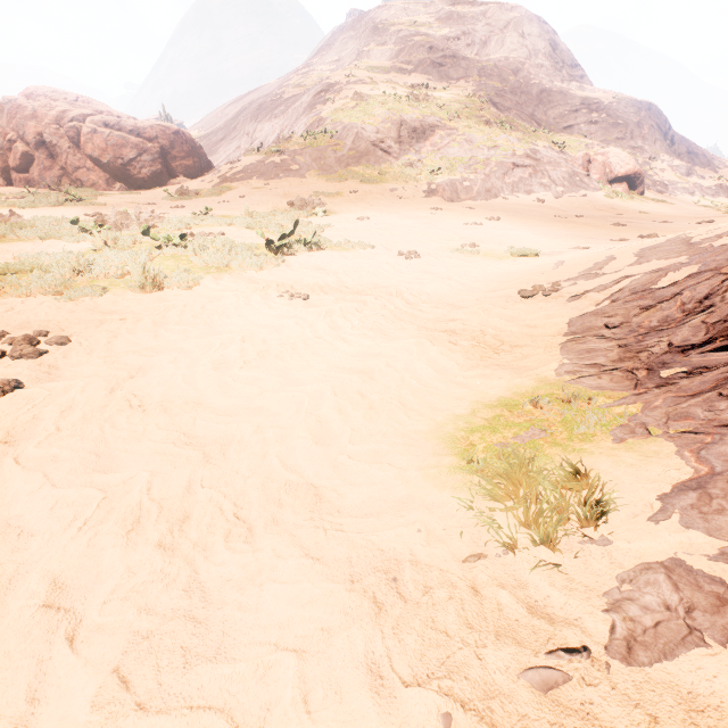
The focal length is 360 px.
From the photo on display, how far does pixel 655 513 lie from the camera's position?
55.4 inches

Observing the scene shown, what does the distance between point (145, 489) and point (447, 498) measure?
1635 mm

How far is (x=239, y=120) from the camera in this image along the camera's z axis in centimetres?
4688

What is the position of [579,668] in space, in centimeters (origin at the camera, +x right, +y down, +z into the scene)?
(60, 85, 101)

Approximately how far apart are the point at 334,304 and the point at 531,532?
389 cm

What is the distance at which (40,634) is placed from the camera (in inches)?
54.9

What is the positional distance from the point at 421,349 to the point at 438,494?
6.91 feet

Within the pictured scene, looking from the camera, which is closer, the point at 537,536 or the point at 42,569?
the point at 537,536

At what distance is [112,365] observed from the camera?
3.24 m

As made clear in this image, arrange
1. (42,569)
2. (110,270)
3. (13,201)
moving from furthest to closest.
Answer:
(13,201)
(110,270)
(42,569)

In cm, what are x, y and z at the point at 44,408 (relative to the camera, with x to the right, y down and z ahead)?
(-231, 33, 264)

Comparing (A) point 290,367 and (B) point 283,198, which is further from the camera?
(B) point 283,198

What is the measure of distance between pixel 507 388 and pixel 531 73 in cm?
5752

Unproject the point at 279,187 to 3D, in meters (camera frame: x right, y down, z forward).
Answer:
(-4.21, -8.78, 18.08)

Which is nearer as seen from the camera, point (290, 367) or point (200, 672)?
point (200, 672)

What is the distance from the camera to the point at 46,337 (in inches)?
145

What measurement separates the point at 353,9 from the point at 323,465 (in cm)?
10147

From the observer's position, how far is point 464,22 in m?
49.4

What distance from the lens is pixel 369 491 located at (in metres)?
1.93

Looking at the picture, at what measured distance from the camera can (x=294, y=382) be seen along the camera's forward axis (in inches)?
123

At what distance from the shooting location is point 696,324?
2.76m

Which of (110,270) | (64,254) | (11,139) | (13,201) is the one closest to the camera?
(110,270)

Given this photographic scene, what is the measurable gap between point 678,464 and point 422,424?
134 cm
